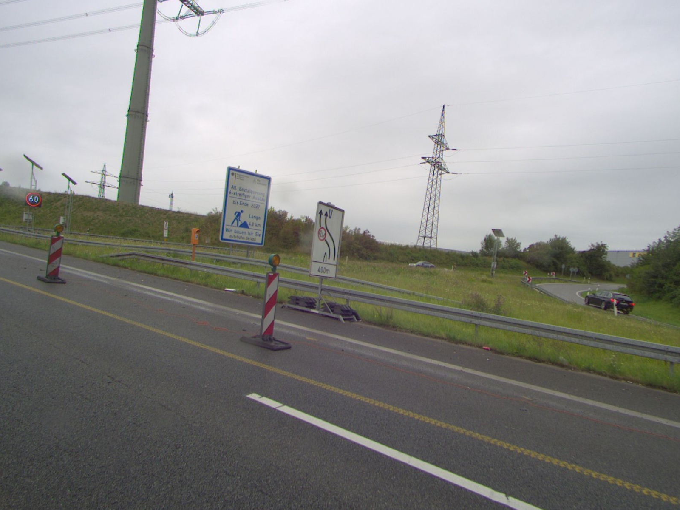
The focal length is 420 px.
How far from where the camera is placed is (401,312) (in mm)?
14297

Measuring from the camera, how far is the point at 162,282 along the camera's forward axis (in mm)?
15096

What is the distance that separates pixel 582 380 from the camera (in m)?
7.48

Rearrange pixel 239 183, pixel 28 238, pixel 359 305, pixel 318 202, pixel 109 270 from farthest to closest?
pixel 28 238, pixel 239 183, pixel 109 270, pixel 359 305, pixel 318 202

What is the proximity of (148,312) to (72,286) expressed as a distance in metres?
3.90

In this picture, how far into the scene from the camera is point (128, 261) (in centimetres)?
1989

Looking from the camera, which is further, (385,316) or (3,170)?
(3,170)

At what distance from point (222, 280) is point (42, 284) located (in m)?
6.42

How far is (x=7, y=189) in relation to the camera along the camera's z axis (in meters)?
72.1

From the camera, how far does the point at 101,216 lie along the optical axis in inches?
2507

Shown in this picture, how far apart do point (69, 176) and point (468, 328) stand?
4537 centimetres

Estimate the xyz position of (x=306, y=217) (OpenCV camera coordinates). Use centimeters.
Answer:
(-533, -576, 6751)

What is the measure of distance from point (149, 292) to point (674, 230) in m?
55.4

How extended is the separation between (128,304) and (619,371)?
10.5 meters

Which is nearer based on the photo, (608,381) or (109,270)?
(608,381)

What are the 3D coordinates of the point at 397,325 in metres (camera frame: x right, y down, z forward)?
(1.54, 1.83, 11.15)

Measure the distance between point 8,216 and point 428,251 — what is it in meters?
66.4

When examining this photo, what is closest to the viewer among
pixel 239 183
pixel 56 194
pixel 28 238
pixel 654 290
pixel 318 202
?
pixel 318 202

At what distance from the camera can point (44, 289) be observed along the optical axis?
32.5ft

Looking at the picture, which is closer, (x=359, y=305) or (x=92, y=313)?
(x=92, y=313)

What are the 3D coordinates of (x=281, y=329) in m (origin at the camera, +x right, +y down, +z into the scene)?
(-1.21, 1.48, 8.65)

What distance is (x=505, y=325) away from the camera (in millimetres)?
10034

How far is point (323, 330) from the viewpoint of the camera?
919cm
